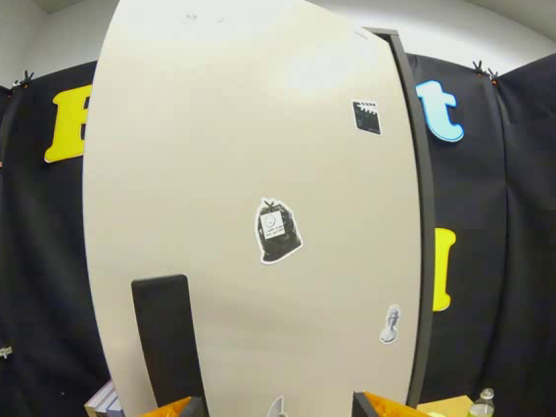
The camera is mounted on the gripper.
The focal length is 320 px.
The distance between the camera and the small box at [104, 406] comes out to 16.1 inches.
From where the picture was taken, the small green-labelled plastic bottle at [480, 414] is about 16.5 inches away.
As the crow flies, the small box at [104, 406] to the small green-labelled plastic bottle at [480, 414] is 30.8 inches.
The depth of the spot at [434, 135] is 34.9 inches.
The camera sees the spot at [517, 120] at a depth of 33.1 inches.
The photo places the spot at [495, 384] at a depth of 30.3 inches.
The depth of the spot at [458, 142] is 35.0 inches.
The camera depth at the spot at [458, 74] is 35.4 inches.
